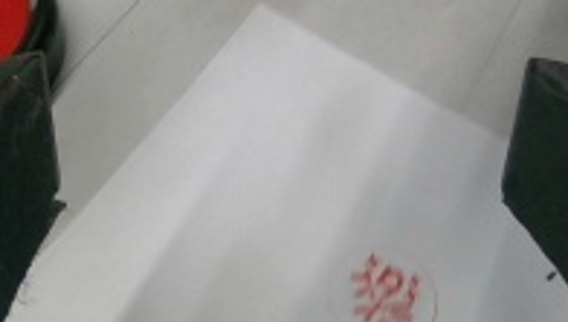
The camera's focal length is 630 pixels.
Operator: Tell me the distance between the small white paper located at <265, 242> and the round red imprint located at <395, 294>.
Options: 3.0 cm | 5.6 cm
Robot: 3.0 cm
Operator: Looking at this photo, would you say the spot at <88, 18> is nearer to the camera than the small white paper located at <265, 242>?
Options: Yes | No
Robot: No
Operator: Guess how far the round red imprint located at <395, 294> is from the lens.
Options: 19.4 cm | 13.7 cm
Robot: 13.7 cm
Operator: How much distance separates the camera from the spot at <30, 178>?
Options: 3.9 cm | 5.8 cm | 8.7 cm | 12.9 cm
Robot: 8.7 cm
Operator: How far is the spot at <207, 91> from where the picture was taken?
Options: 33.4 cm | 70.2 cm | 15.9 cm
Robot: 15.9 cm
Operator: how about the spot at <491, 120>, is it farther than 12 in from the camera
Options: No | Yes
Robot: No
